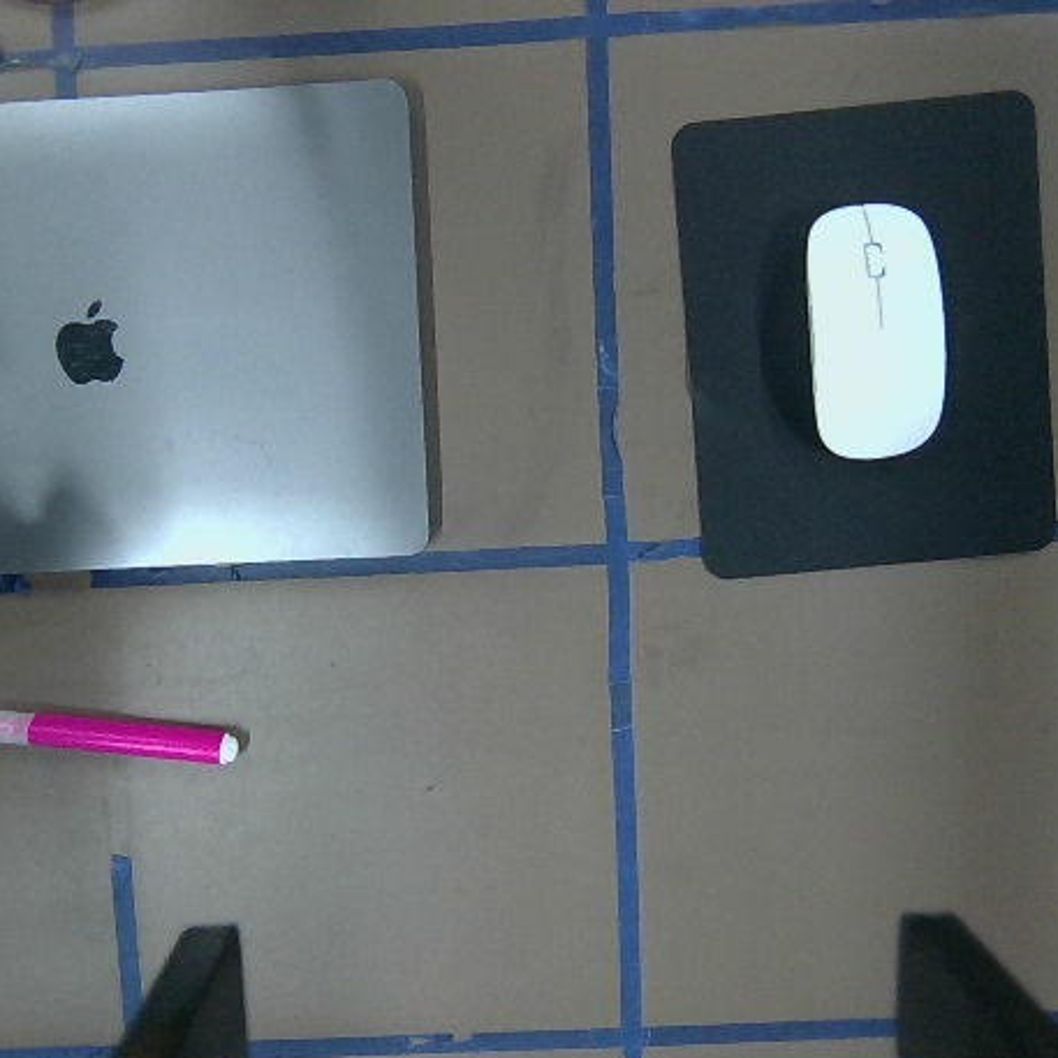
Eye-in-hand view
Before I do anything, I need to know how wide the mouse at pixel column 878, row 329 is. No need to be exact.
57 mm
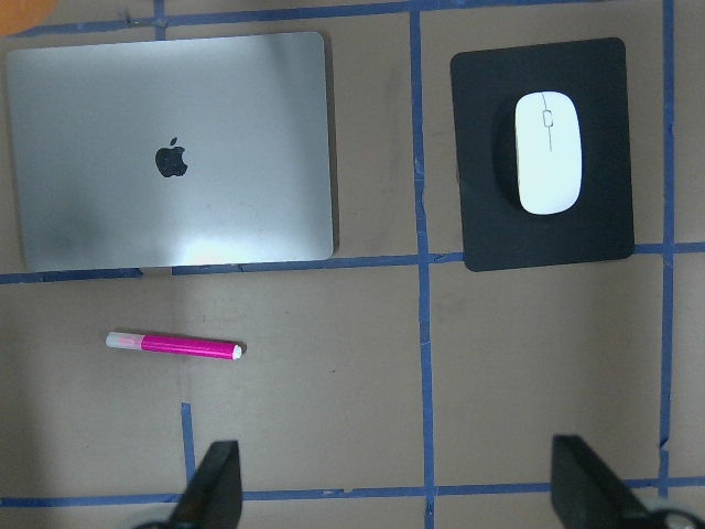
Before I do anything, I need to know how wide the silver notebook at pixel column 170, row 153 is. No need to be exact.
209 mm
